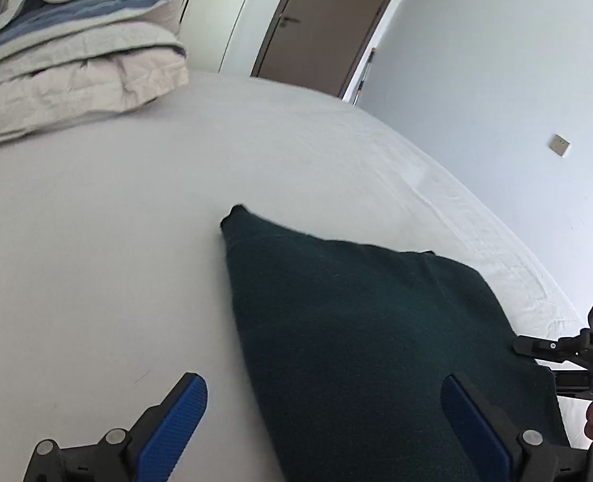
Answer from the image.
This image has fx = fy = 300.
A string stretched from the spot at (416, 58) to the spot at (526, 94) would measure 1008 mm.
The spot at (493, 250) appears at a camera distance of 449 mm.
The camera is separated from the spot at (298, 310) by 190 mm.
